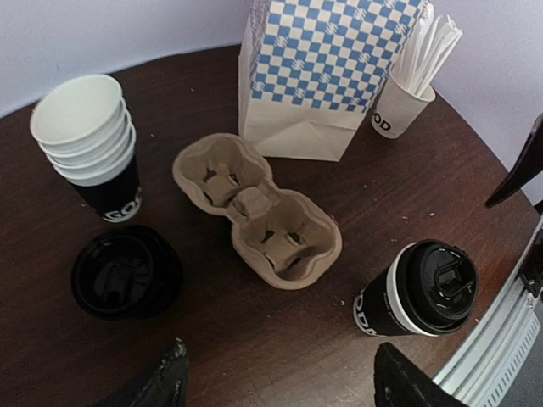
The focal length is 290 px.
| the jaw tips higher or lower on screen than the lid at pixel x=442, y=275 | lower |
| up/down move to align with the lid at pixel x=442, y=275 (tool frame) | 5.1 cm down |
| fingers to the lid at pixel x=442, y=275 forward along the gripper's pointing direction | 11.1 cm |
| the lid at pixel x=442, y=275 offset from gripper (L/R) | 13.8 cm to the right |
